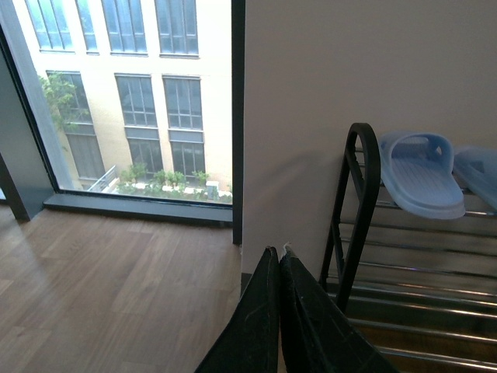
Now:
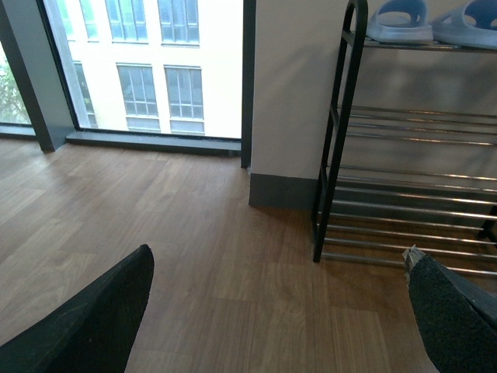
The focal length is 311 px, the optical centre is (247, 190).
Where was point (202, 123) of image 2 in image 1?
[201, 133]
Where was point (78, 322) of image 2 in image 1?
on the gripper
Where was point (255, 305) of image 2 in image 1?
hidden
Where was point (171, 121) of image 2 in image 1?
[170, 131]
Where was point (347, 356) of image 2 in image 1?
out of view
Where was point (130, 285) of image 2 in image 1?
on the gripper
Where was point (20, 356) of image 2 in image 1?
on the gripper
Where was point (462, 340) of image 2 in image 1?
on the gripper
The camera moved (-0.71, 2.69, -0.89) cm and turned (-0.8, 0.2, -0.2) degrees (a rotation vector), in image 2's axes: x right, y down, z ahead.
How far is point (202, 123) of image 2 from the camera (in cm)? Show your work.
Match in image 1: (201, 133)
Lens distortion: small
Without the rotation = (201, 133) rotated by (0.8, -0.2, 0.2) degrees = (200, 128)
Disparity in y = 128 − 123 = 5 px, too small to triangulate
Depth by eye ≈ 143.7 cm
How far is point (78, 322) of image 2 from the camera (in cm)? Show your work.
Match in image 1: it moves with the camera, so can't triangulate
Depth by eye ≈ 6.5 cm
